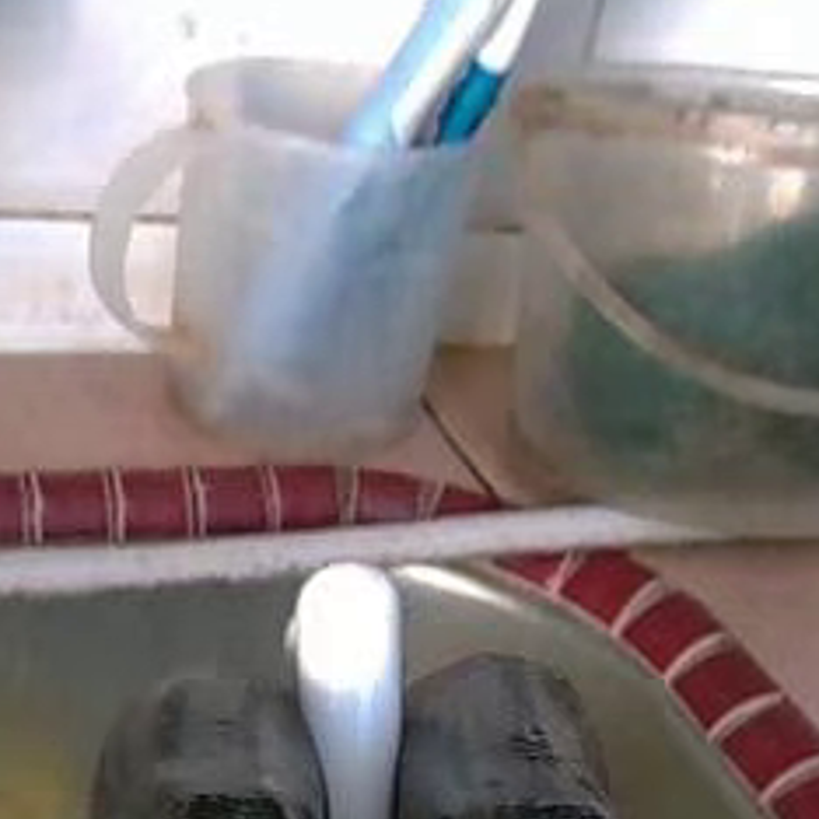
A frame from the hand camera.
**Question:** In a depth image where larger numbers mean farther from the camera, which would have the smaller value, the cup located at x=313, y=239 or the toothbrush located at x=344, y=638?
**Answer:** the toothbrush

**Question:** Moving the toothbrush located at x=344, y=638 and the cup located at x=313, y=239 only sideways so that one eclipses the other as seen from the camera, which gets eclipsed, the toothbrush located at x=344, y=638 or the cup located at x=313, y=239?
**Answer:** the cup

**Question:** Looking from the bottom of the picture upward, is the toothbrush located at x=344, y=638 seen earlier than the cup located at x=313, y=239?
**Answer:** yes

